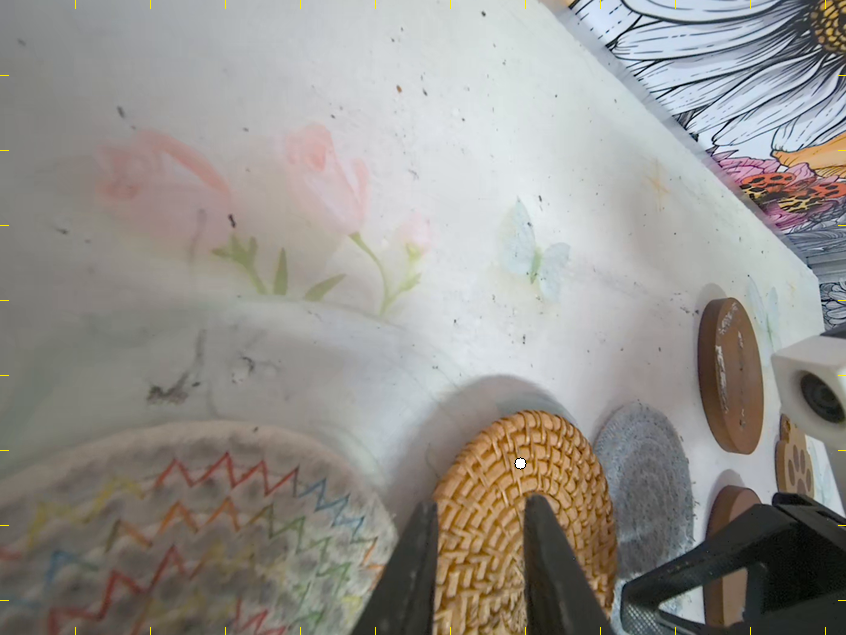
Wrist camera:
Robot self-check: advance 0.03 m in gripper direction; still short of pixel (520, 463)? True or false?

True.

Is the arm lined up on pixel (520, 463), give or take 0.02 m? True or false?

False.

